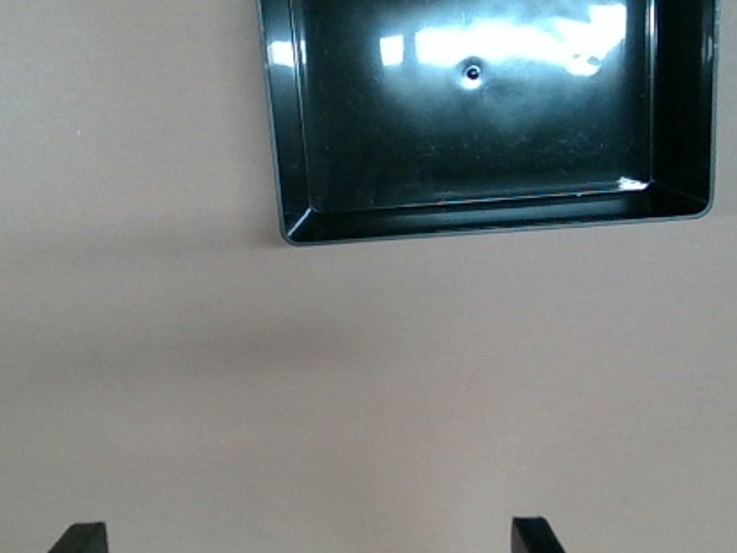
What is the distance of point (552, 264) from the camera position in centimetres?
61.6

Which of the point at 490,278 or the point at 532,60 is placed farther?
the point at 490,278

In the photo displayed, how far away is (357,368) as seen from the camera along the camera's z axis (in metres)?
0.65

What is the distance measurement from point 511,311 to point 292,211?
21.9 centimetres

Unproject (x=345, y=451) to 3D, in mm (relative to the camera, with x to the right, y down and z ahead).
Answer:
(-23, 171, 668)

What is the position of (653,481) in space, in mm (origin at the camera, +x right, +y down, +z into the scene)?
(274, 197, 657)

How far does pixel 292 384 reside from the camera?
65.5cm

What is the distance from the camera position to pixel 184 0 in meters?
0.58

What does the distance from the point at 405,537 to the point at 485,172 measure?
37.1 centimetres

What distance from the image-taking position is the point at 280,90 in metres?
0.55

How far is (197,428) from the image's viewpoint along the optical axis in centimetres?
67.1

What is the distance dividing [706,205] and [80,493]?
0.64 m

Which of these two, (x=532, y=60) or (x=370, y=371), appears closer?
(x=532, y=60)

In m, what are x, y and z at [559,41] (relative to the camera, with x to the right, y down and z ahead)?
(0.160, -0.197, 0.575)

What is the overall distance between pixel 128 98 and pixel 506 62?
33.1cm

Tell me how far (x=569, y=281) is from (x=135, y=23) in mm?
444

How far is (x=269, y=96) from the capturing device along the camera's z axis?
0.53 metres

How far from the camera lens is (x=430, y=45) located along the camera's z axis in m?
0.58

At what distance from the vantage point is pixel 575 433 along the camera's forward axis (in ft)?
2.14

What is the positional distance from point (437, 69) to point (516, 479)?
1.286 ft

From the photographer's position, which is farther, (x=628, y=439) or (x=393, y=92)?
(x=628, y=439)
